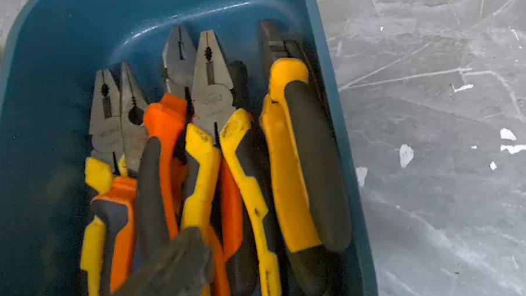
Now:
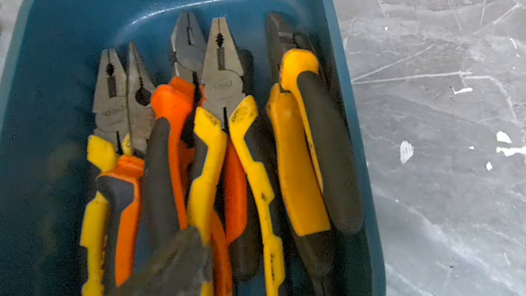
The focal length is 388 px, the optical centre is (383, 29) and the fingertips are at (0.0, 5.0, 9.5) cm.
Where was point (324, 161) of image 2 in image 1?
[310, 175]
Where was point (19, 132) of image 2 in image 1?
[15, 157]
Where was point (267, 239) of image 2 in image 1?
[262, 255]
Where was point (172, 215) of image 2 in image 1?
[165, 236]
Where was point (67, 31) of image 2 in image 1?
[59, 54]
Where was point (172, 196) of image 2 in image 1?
[165, 216]
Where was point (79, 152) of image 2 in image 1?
[77, 175]
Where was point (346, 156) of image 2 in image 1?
[333, 168]
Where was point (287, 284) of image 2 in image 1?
out of view
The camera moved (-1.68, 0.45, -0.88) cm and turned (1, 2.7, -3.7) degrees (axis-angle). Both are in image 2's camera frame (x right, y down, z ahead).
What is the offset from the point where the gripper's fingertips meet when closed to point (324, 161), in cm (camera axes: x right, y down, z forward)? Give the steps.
Same point in image 1: (310, 175)
Lens distortion: small
Corrected for the turn = (310, 175) rotated by (-1, -2.7, 3.7) degrees = (281, 179)
Disparity in x = 281 - 324 = -43 px
Pixels from centre = 281 - 383 = -102 px
Depth = (focal length * move right - pixels from centre * move ahead) / disparity = (388 * (-1.68) - (-102) * (-0.88)) / (-43) = (-651.84 - 89.76) / (-43) = -741.6 / (-43) = 17.2 cm
Right of the camera ~ -2.6 cm
Down from the camera ~ 5.5 cm
From the fingertips = (right, down, depth) - fingertips = (-2.6, 5.5, 17.2) - (0.0, 5.0, 9.5) = (-2.6, 0.5, 7.7) cm
Between the fingers? no
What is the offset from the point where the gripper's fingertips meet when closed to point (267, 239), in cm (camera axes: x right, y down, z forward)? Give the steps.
Same point in image 1: (262, 255)
Lens distortion: small
Corrected for the turn = (262, 255) rotated by (-1, -2.7, 3.7) degrees = (225, 259)
Disparity in x = 225 - 267 = -42 px
Pixels from centre = 225 - 383 = -158 px
Depth = (focal length * move right - pixels from centre * move ahead) / disparity = (388 * (-1.68) - (-158) * (-0.88)) / (-42) = (-651.84 - 139.04) / (-42) = -790.88 / (-42) = 18.8 cm
Right of the camera ~ -5.7 cm
Down from the camera ~ 9.6 cm
From the fingertips = (right, down, depth) - fingertips = (-5.7, 9.6, 18.8) - (0.0, 5.0, 9.5) = (-5.7, 4.6, 9.3) cm
Between the fingers? no
